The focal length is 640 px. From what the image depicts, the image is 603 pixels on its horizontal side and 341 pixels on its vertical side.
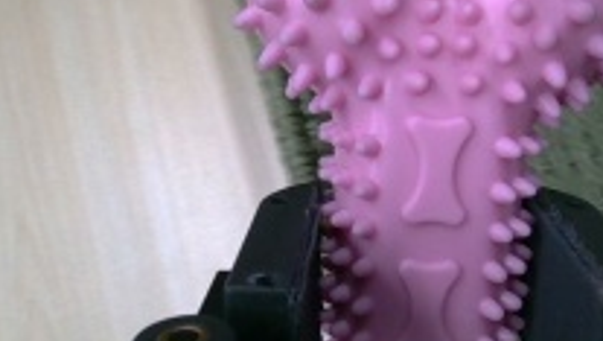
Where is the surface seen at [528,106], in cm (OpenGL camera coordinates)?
(2.8, 0.8, -7.5)

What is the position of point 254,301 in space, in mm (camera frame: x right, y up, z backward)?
(-5, -14, -67)

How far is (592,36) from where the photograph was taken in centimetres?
7.4

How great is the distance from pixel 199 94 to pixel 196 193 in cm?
5.2

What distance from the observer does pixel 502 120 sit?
0.075 m

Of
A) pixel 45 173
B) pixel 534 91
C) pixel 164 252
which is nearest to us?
pixel 534 91

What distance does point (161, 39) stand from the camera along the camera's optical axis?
1.118 ft

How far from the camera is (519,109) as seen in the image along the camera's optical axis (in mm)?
75

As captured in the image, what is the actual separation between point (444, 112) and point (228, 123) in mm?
245

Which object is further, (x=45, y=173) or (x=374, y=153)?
(x=45, y=173)

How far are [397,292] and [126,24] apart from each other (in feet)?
1.004

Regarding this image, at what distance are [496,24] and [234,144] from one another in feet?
0.796

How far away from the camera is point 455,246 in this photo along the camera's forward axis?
76mm

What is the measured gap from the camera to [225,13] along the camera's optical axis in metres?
0.334

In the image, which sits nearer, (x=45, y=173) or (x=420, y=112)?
(x=420, y=112)

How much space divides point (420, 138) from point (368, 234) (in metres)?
0.013

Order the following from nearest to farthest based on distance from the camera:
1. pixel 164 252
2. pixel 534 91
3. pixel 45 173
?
pixel 534 91 → pixel 164 252 → pixel 45 173

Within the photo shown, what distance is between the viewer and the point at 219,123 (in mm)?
315

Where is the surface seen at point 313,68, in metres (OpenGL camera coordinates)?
(0.002, 0.013, -0.080)

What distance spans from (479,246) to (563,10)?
30mm

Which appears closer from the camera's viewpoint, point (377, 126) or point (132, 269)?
point (377, 126)

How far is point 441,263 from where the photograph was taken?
0.076m

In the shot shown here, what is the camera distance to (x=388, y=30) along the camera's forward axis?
7.6 centimetres
